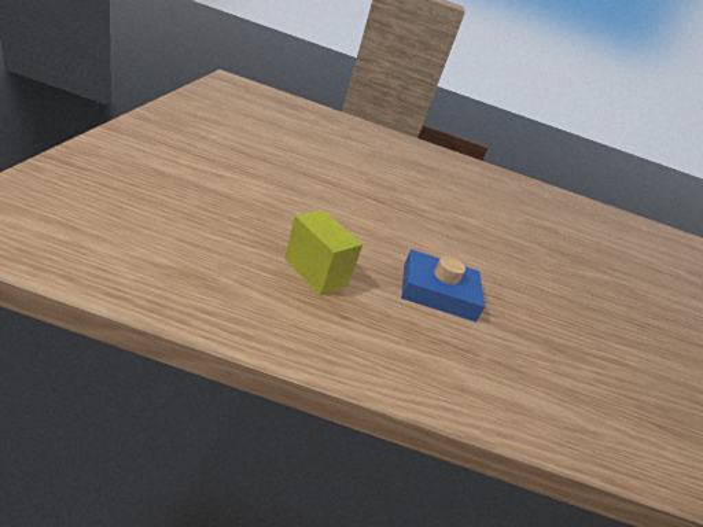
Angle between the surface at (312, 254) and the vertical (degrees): 0 degrees
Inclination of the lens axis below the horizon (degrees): 35 degrees
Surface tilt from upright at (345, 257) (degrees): 1 degree
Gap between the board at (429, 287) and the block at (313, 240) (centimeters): 5.0 cm
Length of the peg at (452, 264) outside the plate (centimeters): 1.4 cm
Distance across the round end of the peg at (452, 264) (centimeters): 2.5 cm
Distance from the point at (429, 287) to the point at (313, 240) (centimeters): 11.3 cm
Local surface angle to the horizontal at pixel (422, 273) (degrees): 0 degrees
